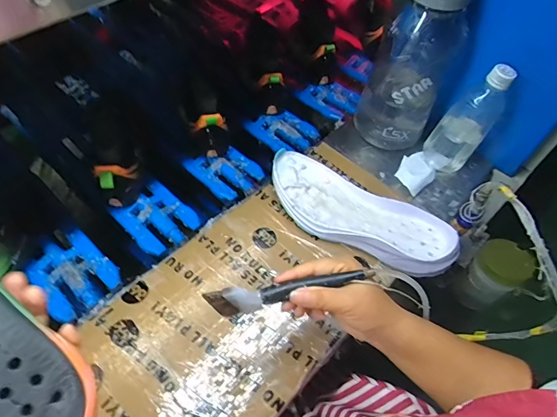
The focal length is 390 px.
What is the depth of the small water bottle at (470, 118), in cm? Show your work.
Edge pixels: (510, 66), (433, 168)
True span parallel to the image plane ≈ 19.5 cm
Apparent span = √((510 − 433)² + (168 − 66)²) = 128 px
Depth = focal length × true span / apparent span = 390 × 19.5 / 128 = 59.4 cm
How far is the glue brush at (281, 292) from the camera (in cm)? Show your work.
Edge pixels: (211, 307), (373, 269)
True span parallel to the image plane ≈ 15.8 cm
Apparent span = √((373 − 211)² + (307 − 269)²) = 166 px
Depth = focal length × true span / apparent span = 390 × 15.8 / 166 = 37.1 cm
